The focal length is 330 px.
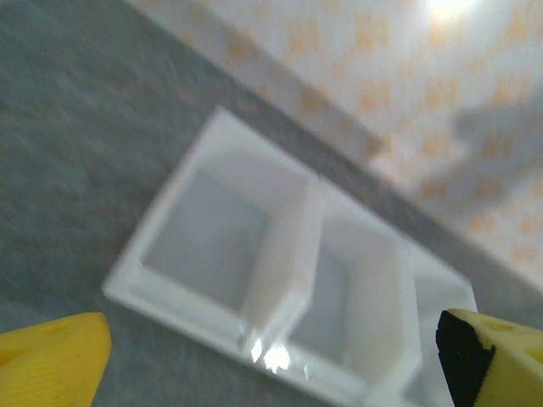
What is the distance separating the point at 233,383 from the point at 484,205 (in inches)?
23.33

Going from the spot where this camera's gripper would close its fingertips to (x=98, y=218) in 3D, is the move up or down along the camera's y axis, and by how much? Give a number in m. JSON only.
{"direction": "up", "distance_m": 0.023}

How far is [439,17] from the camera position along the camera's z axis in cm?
43.0

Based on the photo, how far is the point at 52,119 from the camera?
29.9cm

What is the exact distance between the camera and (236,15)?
47.1 cm

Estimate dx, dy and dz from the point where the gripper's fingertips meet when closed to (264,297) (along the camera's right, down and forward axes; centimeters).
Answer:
(-0.4, 4.2, 18.3)

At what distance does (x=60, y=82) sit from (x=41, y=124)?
6.0 cm

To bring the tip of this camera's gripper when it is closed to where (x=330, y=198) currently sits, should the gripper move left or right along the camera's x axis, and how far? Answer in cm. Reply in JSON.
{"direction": "right", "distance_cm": 6.5}

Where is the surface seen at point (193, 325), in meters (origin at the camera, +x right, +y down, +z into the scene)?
(-0.052, 0.086, 0.237)

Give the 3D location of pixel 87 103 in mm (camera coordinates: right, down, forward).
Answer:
(-179, -101, 330)

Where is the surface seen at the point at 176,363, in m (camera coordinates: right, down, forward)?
(-0.069, 0.120, 0.250)

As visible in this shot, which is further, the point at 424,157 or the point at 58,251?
the point at 424,157

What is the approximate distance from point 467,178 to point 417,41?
274 mm

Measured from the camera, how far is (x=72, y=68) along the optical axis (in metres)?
0.343

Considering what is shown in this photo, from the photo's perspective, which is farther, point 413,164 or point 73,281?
point 413,164

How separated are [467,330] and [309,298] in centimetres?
17.8

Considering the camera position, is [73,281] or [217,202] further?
[217,202]

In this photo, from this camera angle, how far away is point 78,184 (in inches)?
11.06

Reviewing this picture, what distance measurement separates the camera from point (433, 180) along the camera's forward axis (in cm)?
61.2

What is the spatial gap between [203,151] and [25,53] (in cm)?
21.4

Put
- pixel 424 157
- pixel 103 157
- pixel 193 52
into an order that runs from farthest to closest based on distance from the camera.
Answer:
pixel 424 157 > pixel 193 52 > pixel 103 157

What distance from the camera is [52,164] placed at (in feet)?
0.909

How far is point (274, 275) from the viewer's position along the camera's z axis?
280 millimetres

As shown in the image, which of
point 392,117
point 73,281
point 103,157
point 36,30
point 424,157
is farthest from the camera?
point 424,157

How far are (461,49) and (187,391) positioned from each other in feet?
1.704

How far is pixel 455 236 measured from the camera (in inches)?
25.53

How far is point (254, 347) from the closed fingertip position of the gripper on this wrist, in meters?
0.170
